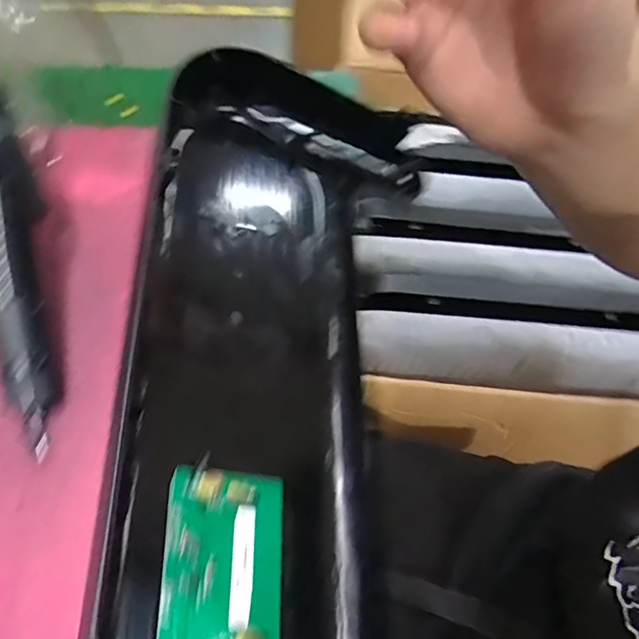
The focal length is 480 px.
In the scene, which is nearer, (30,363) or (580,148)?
(580,148)

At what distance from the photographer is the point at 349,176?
38.0 centimetres

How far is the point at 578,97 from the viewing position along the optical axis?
0.212m

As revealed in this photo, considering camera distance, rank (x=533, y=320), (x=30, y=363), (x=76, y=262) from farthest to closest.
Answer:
(x=533, y=320)
(x=76, y=262)
(x=30, y=363)

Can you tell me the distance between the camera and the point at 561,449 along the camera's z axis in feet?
2.044

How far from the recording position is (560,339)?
695 millimetres

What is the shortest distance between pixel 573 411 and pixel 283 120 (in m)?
0.456

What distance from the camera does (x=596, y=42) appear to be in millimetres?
194

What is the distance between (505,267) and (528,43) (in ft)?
1.890

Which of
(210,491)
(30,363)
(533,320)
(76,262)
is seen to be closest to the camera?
(210,491)

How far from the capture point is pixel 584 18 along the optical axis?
0.186 meters

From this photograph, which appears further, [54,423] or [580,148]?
[54,423]

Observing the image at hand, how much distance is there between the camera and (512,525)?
45.2 cm

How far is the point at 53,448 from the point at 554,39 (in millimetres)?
312

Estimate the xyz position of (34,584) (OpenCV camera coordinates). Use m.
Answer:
(-0.165, 0.154, 0.241)

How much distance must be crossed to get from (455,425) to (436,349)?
0.112 meters

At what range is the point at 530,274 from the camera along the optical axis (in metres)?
0.745

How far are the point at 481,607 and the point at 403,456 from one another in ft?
0.537

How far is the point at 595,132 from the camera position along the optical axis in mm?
228

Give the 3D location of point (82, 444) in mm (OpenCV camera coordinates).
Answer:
(-151, 80, 279)

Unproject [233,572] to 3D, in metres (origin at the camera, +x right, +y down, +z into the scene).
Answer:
(-0.042, 0.122, 0.214)

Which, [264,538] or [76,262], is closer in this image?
[264,538]

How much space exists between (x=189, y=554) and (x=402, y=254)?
1.922 ft
